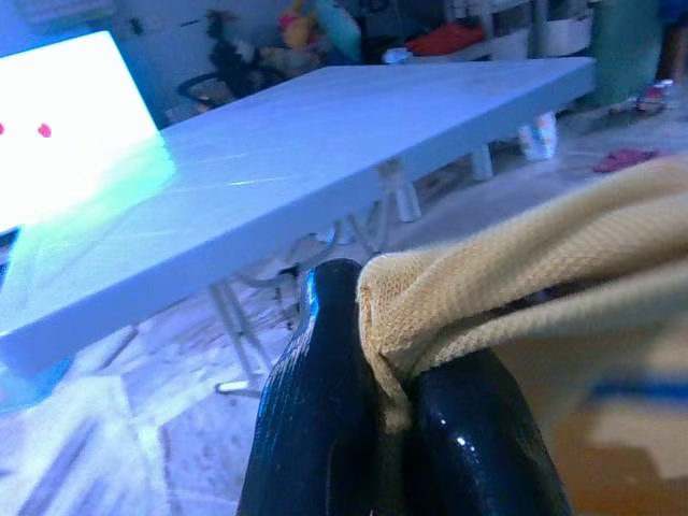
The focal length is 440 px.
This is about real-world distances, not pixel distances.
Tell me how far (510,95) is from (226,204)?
375 mm

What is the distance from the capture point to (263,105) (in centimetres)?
94.1

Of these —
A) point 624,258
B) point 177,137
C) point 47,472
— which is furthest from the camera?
point 47,472

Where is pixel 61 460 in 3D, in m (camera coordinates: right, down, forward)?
(-0.753, 0.537, 1.142)

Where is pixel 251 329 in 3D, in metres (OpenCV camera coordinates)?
(-0.200, 0.150, 0.896)

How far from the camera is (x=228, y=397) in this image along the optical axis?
119.3 centimetres

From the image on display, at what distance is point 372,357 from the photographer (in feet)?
0.203

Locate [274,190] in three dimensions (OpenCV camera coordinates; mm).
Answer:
(-78, -69, 462)

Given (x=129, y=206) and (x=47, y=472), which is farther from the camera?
(x=47, y=472)

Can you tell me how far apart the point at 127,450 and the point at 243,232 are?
99.7 cm

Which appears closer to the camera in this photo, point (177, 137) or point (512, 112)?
point (512, 112)

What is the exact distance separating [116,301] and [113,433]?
3.322 feet

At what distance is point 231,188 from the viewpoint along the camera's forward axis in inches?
20.15

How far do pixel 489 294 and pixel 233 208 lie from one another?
41.8 centimetres

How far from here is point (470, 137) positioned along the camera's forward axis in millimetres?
526

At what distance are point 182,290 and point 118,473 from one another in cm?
93.0

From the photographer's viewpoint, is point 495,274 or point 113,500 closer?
point 495,274

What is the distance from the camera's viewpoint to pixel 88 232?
52.2cm

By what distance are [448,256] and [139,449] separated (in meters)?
1.286

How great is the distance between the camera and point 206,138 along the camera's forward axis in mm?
819

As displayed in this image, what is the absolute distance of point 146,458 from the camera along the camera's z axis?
108.6cm

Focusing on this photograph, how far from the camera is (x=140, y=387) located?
1.304 m

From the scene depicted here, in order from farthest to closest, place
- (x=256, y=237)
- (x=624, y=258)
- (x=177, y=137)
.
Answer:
(x=177, y=137), (x=256, y=237), (x=624, y=258)
